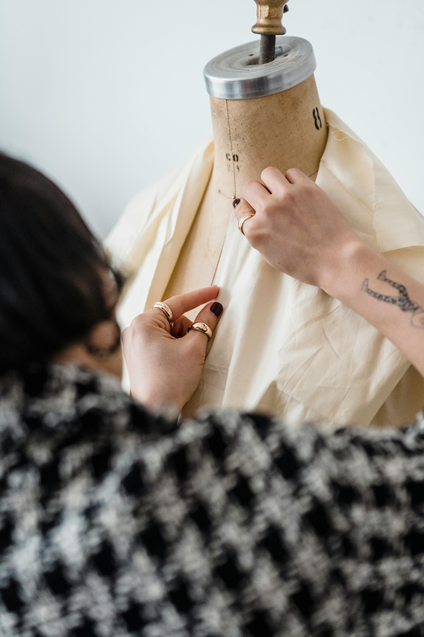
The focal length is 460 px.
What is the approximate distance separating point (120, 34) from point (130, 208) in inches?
23.0

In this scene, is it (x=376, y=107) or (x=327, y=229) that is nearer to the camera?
(x=327, y=229)

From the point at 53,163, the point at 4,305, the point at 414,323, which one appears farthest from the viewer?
the point at 53,163

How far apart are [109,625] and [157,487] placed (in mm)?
113

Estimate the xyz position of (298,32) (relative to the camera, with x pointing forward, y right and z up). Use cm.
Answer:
(107, 20, 67)

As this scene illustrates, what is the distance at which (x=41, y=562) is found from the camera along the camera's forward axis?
0.32 metres

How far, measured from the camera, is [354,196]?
26.0 inches

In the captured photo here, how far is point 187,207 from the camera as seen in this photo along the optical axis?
808mm

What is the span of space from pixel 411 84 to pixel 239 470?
100cm

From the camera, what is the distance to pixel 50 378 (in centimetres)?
33

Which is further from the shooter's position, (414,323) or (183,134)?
(183,134)

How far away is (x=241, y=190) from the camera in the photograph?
28.2 inches

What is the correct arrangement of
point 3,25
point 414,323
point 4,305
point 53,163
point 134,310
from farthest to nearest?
1. point 53,163
2. point 3,25
3. point 134,310
4. point 414,323
5. point 4,305

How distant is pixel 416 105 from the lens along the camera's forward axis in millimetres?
1023

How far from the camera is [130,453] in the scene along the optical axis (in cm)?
33

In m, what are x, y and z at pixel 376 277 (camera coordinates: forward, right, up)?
(0.56, 0.20, 0.05)

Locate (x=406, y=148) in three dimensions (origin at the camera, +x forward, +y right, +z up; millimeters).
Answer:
(1091, 463, 404)

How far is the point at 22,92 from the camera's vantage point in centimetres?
138

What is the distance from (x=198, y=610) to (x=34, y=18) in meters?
1.46

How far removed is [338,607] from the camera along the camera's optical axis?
35 centimetres

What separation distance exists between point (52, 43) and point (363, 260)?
1.17 meters

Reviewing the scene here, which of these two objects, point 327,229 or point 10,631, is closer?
point 10,631

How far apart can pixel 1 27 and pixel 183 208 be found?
3.08ft
